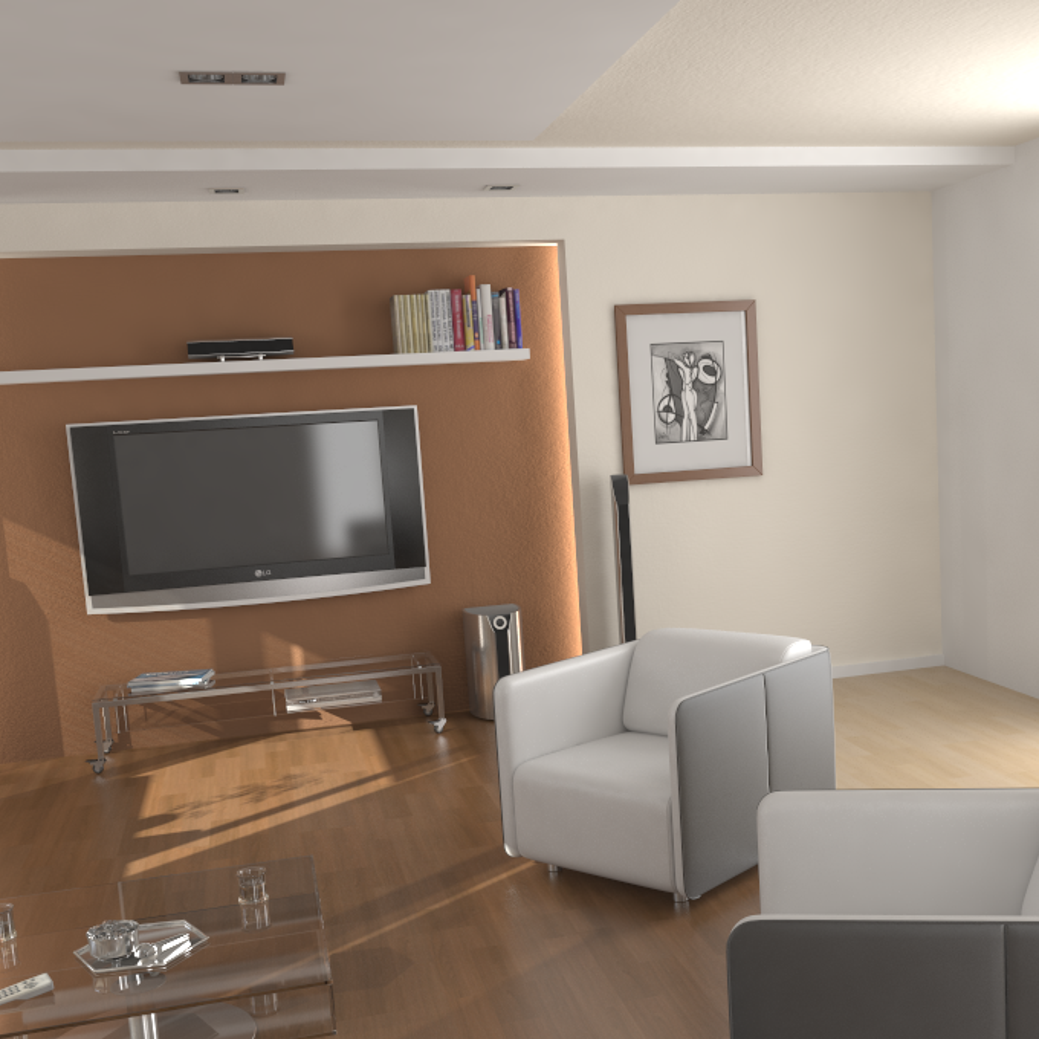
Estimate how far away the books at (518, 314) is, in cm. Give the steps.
Edge pixels: (515, 289), (521, 346)
True size: about 28.2 cm
Size in pixels = sqrt((521 - 515)^2 + (346 - 289)^2) = 57 px
Focal length: about 1350 px
Distance from the camera = focal length * true size / size in pixels = 1350 * 28.2 / 57 = 667.9 cm
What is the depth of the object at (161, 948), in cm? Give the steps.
Edge pixels: (137, 958), (192, 942)
True size: about 13.5 cm
Size in pixels = sqrt((192 - 137)^2 + (958 - 942)^2) = 57 px
Distance from the camera = focal length * true size / size in pixels = 1350 * 13.5 / 57 = 319.7 cm
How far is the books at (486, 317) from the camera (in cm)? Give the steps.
Edge pixels: (483, 283), (490, 350)
True size: about 32.7 cm
Size in pixels = sqrt((490 - 483)^2 + (350 - 283)^2) = 67 px
Distance from the camera = focal length * true size / size in pixels = 1350 * 32.7 / 67 = 658.9 cm
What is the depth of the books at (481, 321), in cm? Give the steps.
Edge pixels: (481, 284), (481, 349)
True size: about 31.9 cm
Size in pixels = 349 - 284 = 65 px
Distance from the camera = focal length * true size / size in pixels = 1350 * 31.9 / 65 = 662.5 cm
